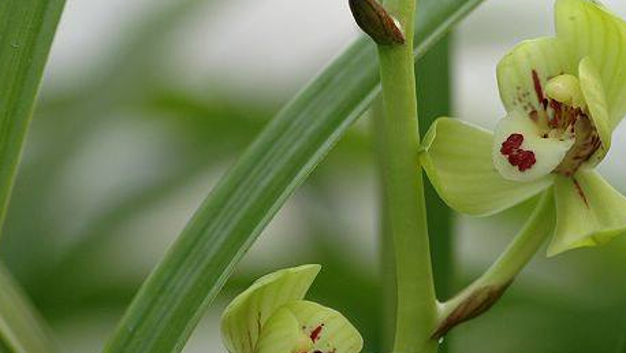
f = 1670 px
Operator: Compute the depth of the green petal at (470,170) in camera coordinates. (in cm) Just the number.
Robot: 25.2
Operator: Straight-line distance, the flower stem at (499,270) to the green petal at (470,170) (cm)? Just the number.
Robot: 1.6
Operator: Quick check: how far is the spot at (283,158) from the spot at (608,36) (cm)? Just the number.
Robot: 5.2
Operator: depth of the flower stem at (499,270)
(in cm) Just the number.
Robot: 25.0
Operator: Are the camera and the spot at (3,21) separated by more than 40 centimetres?
Robot: no
Operator: Please tell me the depth of the spot at (608,36) as seen from the camera. (in cm) Just the number.
Robot: 25.0
Operator: Depth reading at the spot at (159,322) (cm)? Just the number.
Robot: 23.7
